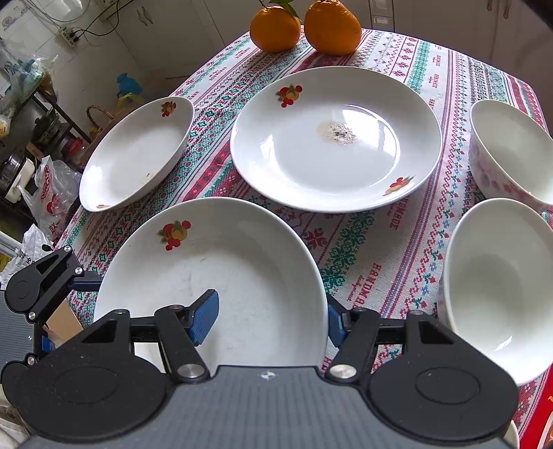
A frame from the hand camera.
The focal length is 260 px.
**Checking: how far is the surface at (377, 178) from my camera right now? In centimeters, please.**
18.9

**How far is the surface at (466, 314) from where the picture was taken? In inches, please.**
5.2

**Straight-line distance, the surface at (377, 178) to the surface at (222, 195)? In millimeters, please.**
137

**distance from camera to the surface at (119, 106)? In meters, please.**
1.037

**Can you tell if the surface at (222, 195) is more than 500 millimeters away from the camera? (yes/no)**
No

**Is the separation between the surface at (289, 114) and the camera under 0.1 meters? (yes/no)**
No

